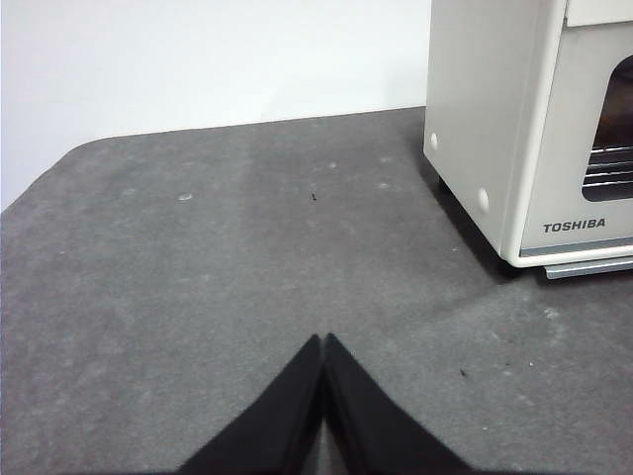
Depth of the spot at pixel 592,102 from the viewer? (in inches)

10.1 inches

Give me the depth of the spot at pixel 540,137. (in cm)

26.5 centimetres

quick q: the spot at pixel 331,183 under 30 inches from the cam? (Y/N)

Y

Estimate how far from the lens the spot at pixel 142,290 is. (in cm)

36.1 centimetres

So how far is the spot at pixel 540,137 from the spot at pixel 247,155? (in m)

0.410 metres

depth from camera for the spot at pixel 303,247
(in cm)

39.8 centimetres

